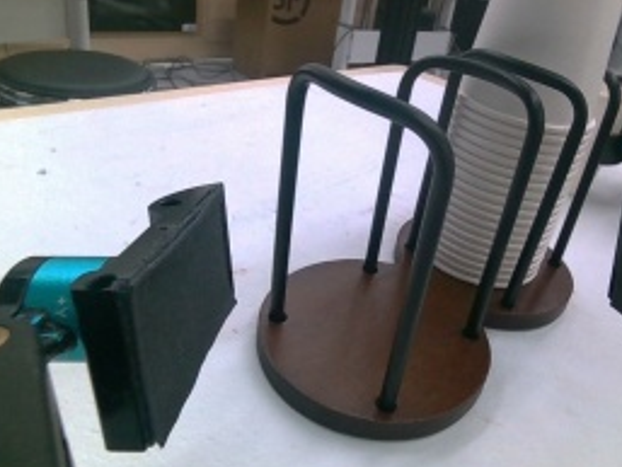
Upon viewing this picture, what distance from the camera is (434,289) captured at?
27.3 centimetres

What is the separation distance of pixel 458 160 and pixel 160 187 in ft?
0.648

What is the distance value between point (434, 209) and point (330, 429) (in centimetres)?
10.3

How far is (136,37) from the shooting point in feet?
9.385

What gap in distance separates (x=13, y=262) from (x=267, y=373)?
143mm

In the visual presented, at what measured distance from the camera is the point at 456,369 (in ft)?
0.738

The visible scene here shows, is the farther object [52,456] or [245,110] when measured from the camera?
[245,110]

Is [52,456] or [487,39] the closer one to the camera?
[52,456]

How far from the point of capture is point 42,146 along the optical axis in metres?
0.387

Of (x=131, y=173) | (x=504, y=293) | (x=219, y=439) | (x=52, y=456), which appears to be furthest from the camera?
(x=131, y=173)

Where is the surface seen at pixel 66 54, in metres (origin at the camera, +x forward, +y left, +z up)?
(1.315, 0.579, 0.431)

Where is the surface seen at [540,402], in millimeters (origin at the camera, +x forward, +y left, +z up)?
(229, -104, -77)

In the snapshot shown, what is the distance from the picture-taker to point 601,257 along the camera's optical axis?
1.146ft

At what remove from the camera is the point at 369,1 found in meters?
2.629

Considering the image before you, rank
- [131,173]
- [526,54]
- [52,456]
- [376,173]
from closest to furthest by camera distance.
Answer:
[52,456], [526,54], [131,173], [376,173]

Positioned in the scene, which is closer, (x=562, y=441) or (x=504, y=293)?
(x=562, y=441)

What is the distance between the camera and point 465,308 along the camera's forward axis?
0.261m

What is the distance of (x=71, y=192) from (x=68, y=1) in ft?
6.056

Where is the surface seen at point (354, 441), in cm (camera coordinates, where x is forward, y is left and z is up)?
(20.4, -1.7, -8.0)

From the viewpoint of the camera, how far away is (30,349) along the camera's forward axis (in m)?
0.065

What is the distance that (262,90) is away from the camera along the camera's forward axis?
0.574 meters

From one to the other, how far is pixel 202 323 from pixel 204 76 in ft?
9.757

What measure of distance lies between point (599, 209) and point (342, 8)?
8.701 feet
